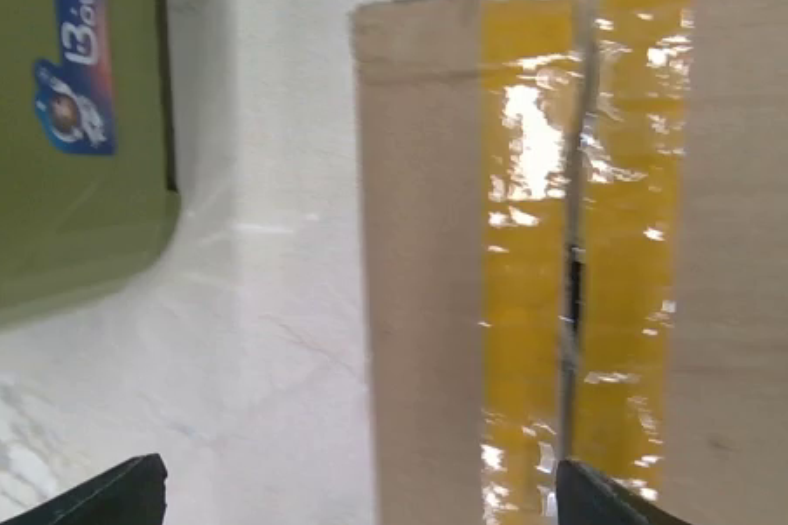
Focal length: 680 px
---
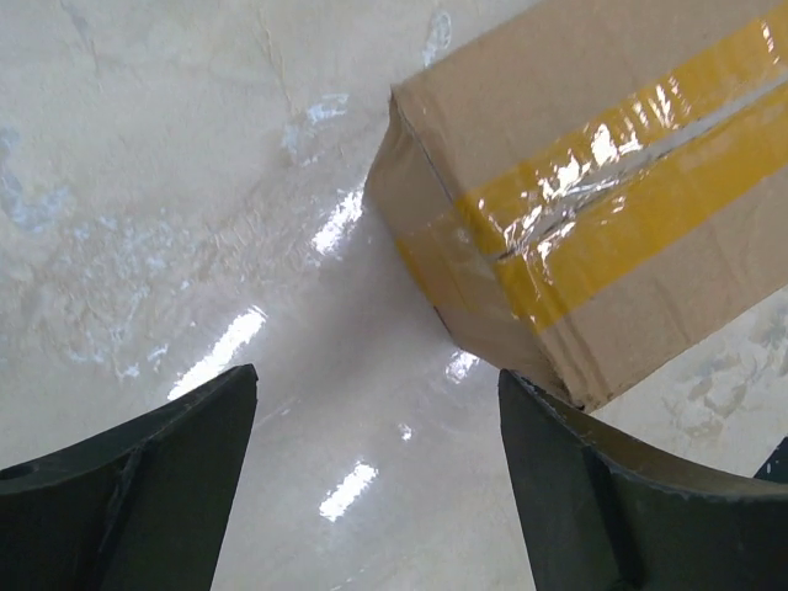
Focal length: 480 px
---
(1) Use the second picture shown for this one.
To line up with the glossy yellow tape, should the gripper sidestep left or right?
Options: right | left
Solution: right
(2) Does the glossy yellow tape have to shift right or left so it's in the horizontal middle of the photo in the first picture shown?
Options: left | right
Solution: left
